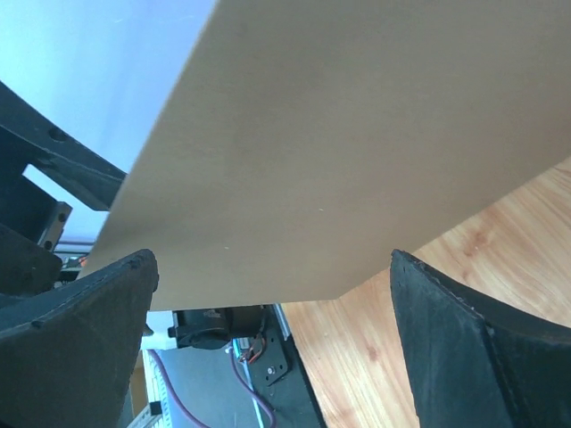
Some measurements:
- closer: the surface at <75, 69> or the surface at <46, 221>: the surface at <46, 221>
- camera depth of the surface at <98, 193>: 22.2 centimeters
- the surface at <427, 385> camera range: 10.6 centimeters
